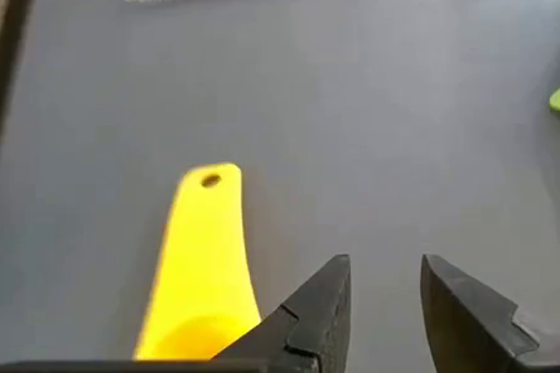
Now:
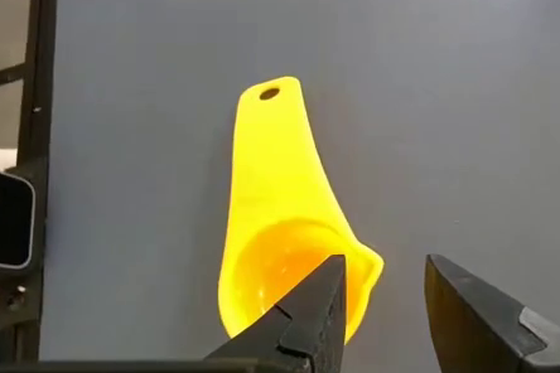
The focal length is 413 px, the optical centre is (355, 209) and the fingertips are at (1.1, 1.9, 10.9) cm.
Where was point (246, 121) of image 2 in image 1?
[185, 207]
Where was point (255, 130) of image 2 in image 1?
[192, 217]
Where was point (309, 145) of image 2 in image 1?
[239, 239]
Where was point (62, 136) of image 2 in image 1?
[2, 211]
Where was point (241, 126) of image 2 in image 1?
[179, 212]
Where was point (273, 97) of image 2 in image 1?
[213, 186]
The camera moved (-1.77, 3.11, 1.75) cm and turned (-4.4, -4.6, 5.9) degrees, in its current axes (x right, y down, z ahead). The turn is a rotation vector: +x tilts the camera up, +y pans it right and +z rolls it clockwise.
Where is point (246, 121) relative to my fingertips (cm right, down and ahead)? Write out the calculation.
Match in image 1: (185, 207)
Lens distortion: small
Without the rotation = (185, 207) rotated by (4.4, 4.6, -5.9) degrees = (221, 191)
Disparity in y = 191 − 121 = 70 px
Pixels from centre = 191 − 209 = -18 px
Depth = (focal length × move down − pixels from centre × move ahead) ÷ disparity = (413 × 3.11 − (-18) × 1.75) ÷ 70 = (1284.43 − (-31.5)) ÷ 70 = 1315.93 ÷ 70 = 18.8 cm
Right of the camera = (x − centre x) × depth ÷ focal length = (246 − 355) × 18.8 ÷ 413 = -5.0 cm
Down from the camera = (y − centre y) × depth ÷ focal length = (121 − 209) × 18.8 ÷ 413 = -4.0 cm
From the fingertips = (right, down, depth) − fingertips = (-5.0, -4.0, 18.8) − (1.1, 1.9, 10.9) = (-6.1, -5.9, 7.9) cm
Would closing now pinch that exact spot? no
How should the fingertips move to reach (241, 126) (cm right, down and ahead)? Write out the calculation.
Match in image 1: (179, 212)
Lens distortion: small
Without the rotation = (179, 212) rotated by (4.4, 4.6, -5.9) degrees = (216, 197)
Disparity in y = 197 − 126 = 71 px
Pixels from centre = 197 − 209 = -12 px
Depth = (focal length × move down − pixels from centre × move ahead) ÷ disparity = (413 × 3.11 − (-12) × 1.75) ÷ 71 = (1284.43 − (-21)) ÷ 71 = 1305.43 ÷ 71 = 18.4 cm
Right of the camera = (x − centre x) × depth ÷ focal length = (241 − 355) × 18.4 ÷ 413 = -5.1 cm
Down from the camera = (y − centre y) × depth ÷ focal length = (126 − 209) × 18.4 ÷ 413 = -3.7 cm
From the fingertips = (right, down, depth) − fingertips = (-5.1, -3.7, 18.4) − (1.1, 1.9, 10.9) = (-6.2, -5.6, 7.5) cm
Would closing now pinch that exact spot? no
